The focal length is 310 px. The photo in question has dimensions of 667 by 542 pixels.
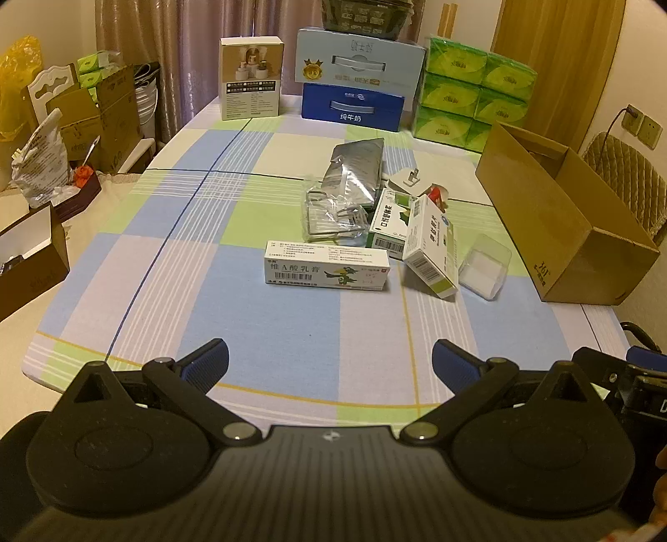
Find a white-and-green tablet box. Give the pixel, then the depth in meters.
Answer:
[430,246], 0.316 meters

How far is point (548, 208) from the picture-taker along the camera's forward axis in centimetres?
33.6

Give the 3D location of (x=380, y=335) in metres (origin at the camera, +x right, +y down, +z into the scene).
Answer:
(0.048, 0.067, 0.291)

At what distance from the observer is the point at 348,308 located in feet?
1.015

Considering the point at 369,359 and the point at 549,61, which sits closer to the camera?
the point at 369,359

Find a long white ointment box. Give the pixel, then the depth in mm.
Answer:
(327,271), 308 mm

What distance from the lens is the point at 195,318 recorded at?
0.277m

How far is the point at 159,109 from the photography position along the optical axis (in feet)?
4.514

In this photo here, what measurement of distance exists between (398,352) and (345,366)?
0.173ft

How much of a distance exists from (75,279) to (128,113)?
1169 millimetres

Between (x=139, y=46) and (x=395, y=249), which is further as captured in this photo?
(x=139, y=46)

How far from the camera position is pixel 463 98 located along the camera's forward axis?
56.7 centimetres

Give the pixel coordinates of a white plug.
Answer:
[407,177]

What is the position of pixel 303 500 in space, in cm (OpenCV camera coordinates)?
(-0.5, 4.0, 4.1)

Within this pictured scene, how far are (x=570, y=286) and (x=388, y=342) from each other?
268 millimetres

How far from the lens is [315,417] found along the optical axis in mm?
229

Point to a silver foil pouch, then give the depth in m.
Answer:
(354, 173), 0.424 m

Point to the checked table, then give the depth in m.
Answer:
(138, 267), 0.309 m

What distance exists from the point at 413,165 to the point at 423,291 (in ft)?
1.024

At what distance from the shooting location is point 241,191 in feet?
1.427

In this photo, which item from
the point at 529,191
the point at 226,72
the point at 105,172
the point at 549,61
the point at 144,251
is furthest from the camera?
the point at 105,172

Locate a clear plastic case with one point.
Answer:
(486,267)

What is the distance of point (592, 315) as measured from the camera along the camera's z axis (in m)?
0.335
